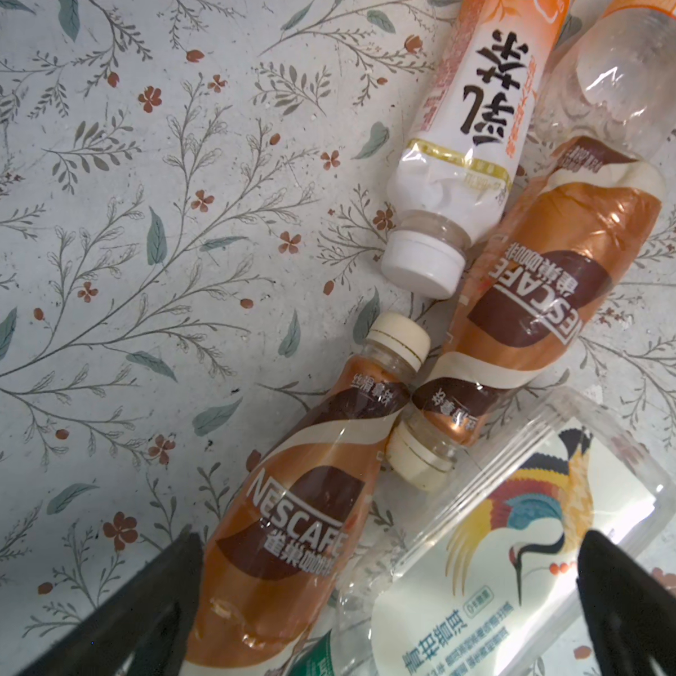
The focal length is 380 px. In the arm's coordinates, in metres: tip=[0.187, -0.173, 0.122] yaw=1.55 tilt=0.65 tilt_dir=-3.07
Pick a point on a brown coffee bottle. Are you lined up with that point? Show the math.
Brown coffee bottle: at (284, 541)
Going straight down, the gripper lands at: (398, 478)
Gap right in the picture ≈ -0.043 m
Gap up in the picture ≈ -0.014 m
Picture right, in the arm's axes = (cos(yaw), sin(yaw)) = (cos(1.55), sin(1.55)) = (0.021, 1.000)
Picture up, in the arm's axes = (-sin(yaw), cos(yaw)) = (-1.000, 0.021)
Move = gap right × picture right + gap up × picture up = -0.043 × (0.021, 1.000) + (-0.014) × (-1.000, 0.021) = (0.013, -0.043) m
Target = tip + move = (0.187, -0.173) + (0.013, -0.043) = (0.200, -0.216) m
Distance to move = √(0.013² + (-0.043)²) = 0.045 m
Lined up (within 0.02 m)? 0.045 ≥ 0.02, so no
